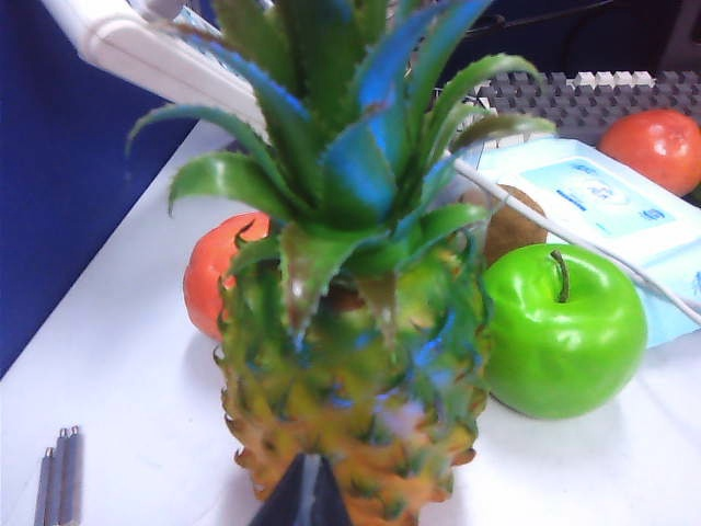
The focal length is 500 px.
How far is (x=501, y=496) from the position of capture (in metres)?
0.218

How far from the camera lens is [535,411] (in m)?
0.234

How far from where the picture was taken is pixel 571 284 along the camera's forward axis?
0.764 ft

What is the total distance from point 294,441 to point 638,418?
187 mm

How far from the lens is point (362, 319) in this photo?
0.131 m

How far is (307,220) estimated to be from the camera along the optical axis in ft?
0.410

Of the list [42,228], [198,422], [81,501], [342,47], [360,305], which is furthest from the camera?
[42,228]

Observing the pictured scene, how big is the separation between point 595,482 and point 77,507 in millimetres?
229

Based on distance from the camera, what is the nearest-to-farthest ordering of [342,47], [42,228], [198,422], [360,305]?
[342,47], [360,305], [198,422], [42,228]

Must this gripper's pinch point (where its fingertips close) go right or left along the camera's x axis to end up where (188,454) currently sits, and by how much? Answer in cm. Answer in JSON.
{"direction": "left", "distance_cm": 7.2}

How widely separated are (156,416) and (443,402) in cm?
17.1

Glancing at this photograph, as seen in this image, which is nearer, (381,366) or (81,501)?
(381,366)

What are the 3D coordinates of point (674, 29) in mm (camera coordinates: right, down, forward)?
(321, -240, 507)

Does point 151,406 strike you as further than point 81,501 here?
Yes

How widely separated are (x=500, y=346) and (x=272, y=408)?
0.117 meters

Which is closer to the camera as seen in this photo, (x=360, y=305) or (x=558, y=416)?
(x=360, y=305)

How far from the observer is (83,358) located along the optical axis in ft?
0.939

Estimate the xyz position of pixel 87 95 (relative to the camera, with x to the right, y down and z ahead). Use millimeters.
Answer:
(-189, -117, 346)

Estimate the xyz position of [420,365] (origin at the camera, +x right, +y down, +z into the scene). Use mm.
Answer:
(17, 28, 139)

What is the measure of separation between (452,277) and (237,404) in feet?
0.258

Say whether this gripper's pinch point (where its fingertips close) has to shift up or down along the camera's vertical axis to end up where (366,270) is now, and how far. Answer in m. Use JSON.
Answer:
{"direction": "up", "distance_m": 0.036}

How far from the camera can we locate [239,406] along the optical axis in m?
0.157

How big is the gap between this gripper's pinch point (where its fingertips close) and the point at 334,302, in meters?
0.046

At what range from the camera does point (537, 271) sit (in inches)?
9.20

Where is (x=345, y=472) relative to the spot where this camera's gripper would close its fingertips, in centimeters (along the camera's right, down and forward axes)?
(0.5, 2.7, 6.0)

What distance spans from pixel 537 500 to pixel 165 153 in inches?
16.64

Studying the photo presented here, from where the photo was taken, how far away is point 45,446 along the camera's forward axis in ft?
0.796
